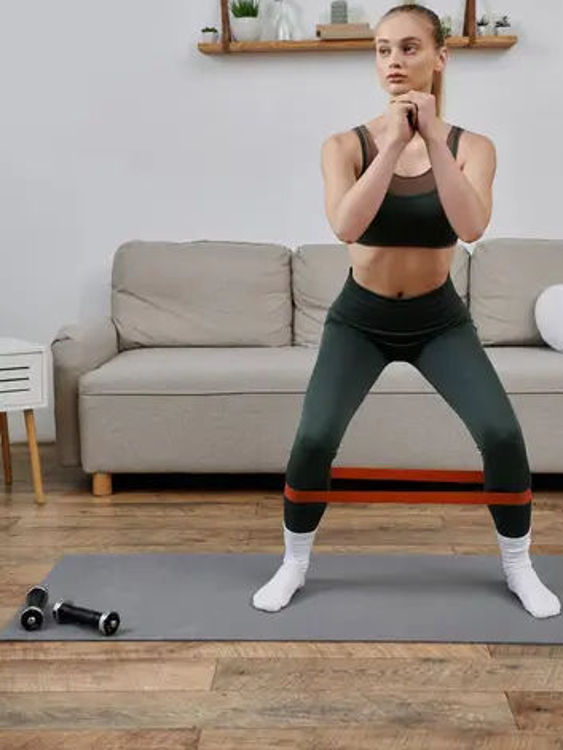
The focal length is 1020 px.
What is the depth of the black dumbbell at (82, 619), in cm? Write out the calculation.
Endpoints: (52, 611), (120, 625)
True size ~ 15.7 cm
Size in pixels = sqrt((120 - 52)**2 + (625 - 611)**2) = 69 px
Depth = focal length * true size / size in pixels = 1020 * 15.7 / 69 = 232.1 cm
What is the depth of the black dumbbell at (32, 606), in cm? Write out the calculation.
Endpoints: (39, 585), (29, 631)
True size ~ 10.7 cm
Size in pixels = sqrt((39 - 29)**2 + (631 - 585)**2) = 47 px
Depth = focal length * true size / size in pixels = 1020 * 10.7 / 47 = 232.2 cm
